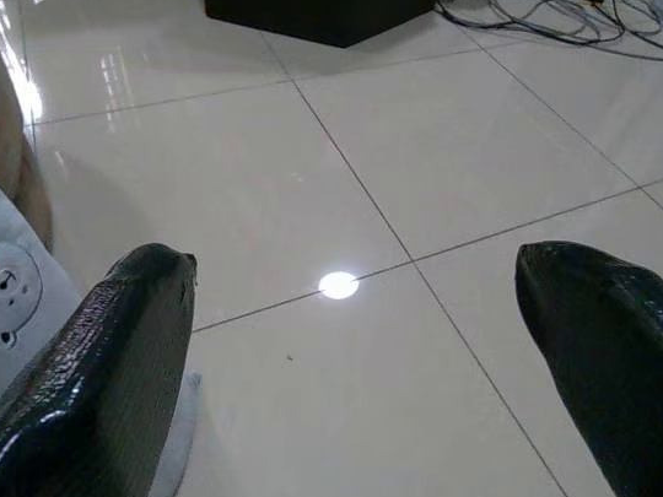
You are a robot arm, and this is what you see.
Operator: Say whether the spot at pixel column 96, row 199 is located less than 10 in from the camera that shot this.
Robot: No.
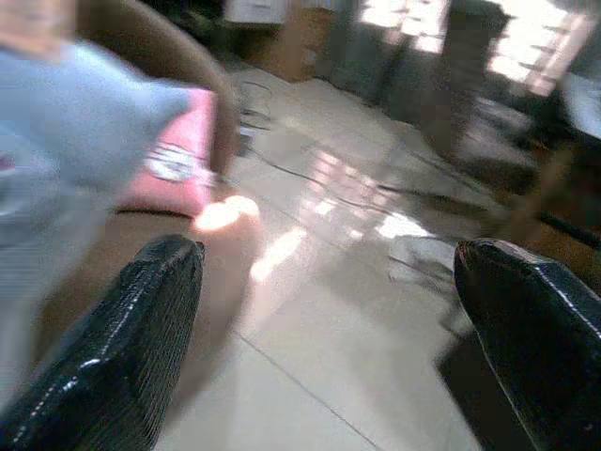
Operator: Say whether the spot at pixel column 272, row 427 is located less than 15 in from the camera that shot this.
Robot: No.
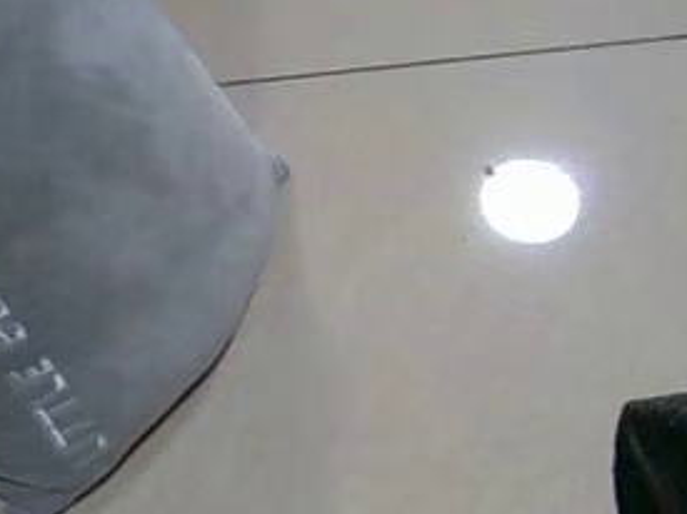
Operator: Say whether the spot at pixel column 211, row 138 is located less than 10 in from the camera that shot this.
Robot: No.
